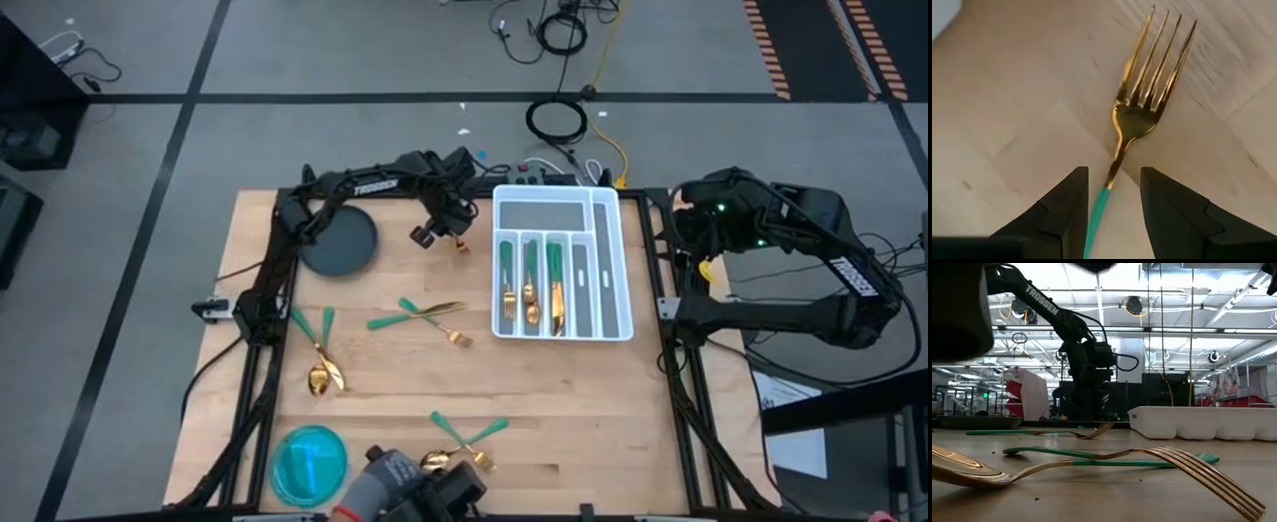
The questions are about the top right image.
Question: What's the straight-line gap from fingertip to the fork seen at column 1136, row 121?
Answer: approx. 26 mm

